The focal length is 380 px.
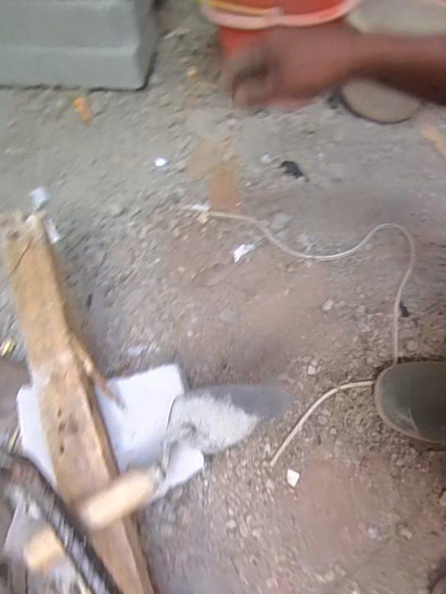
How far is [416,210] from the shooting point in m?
0.674

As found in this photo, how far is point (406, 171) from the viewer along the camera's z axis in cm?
71.3

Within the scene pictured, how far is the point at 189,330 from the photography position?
580mm

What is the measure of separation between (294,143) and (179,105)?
25.7 cm

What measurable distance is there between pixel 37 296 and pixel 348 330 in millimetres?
430

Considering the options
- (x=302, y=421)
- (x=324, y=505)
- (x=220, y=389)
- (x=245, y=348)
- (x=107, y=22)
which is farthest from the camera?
(x=107, y=22)

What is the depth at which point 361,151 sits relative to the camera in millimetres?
757

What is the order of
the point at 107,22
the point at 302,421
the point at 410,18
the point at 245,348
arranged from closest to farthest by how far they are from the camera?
1. the point at 302,421
2. the point at 245,348
3. the point at 107,22
4. the point at 410,18

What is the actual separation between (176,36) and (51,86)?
0.300 metres

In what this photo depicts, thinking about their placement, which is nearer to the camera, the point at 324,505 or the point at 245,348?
the point at 324,505

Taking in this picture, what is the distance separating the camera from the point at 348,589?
16.34 inches

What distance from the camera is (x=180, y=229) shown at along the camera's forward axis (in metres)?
0.690

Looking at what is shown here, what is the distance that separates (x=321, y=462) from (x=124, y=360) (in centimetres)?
29.9

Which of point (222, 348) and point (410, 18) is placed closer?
point (222, 348)

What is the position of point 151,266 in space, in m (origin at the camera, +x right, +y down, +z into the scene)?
(-0.121, -0.053, 0.653)

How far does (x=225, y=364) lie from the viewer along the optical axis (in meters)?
0.549

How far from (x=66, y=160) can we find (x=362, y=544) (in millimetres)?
767

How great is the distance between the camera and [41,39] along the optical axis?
72.5cm

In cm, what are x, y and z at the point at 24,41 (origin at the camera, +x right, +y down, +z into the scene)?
(-37.9, -48.8, 73.3)

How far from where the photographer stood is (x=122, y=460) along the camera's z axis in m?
0.435

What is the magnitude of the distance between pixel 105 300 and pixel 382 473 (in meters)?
0.454

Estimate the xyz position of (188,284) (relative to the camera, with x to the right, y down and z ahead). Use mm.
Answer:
(-57, -21, 631)

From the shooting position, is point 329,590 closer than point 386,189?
Yes
